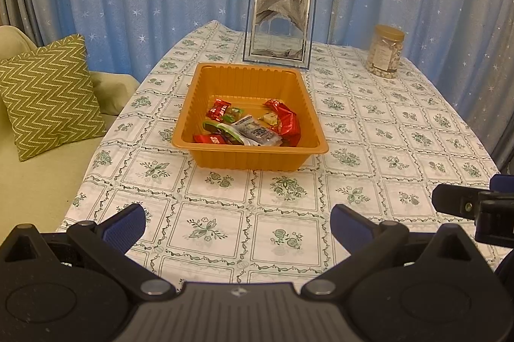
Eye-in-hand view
Of right or left, which half of the picture contains the zigzag cushion at (49,95)?
left
Which vertical edge of the picture, right or left, is furthest from the zigzag cushion at (49,95)?
right
